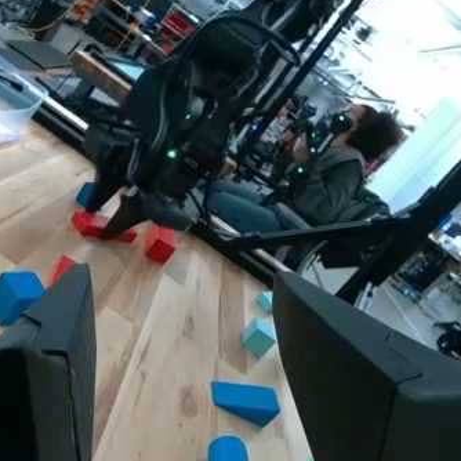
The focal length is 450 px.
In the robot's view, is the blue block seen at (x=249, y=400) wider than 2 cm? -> yep
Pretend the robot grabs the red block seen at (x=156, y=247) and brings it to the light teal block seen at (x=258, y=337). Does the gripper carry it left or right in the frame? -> right
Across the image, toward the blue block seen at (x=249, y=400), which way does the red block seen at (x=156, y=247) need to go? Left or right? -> right
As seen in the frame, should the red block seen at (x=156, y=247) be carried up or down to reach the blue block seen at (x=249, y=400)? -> down
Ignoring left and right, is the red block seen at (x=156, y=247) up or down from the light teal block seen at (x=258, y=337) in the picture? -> up
